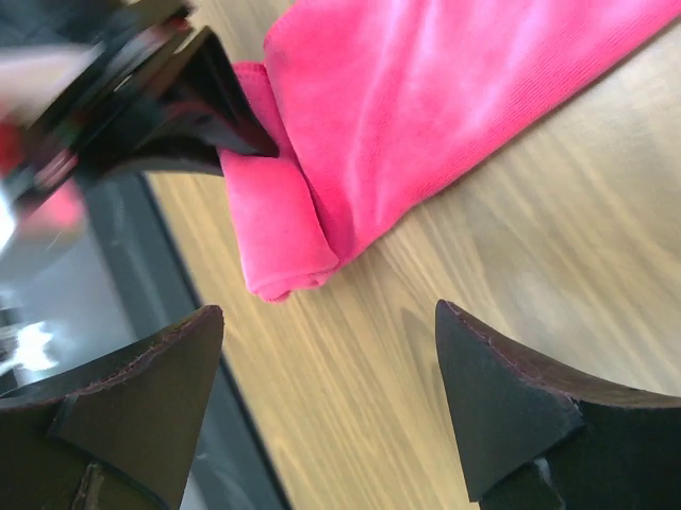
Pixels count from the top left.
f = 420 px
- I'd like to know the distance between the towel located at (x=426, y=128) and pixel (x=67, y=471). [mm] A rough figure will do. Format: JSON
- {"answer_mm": 202}
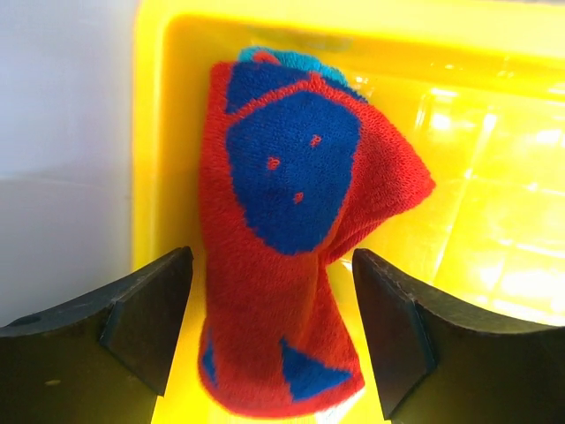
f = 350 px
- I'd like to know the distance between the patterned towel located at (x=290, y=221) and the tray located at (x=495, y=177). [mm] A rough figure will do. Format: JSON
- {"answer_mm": 92}
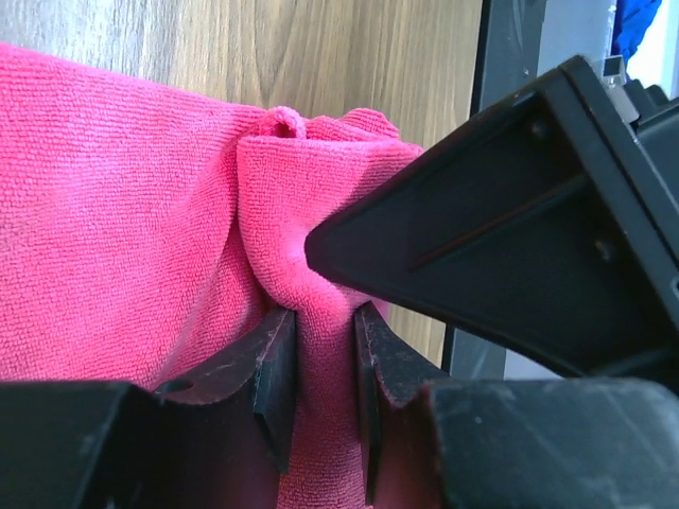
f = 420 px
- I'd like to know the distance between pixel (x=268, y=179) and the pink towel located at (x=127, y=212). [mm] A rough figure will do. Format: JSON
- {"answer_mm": 39}
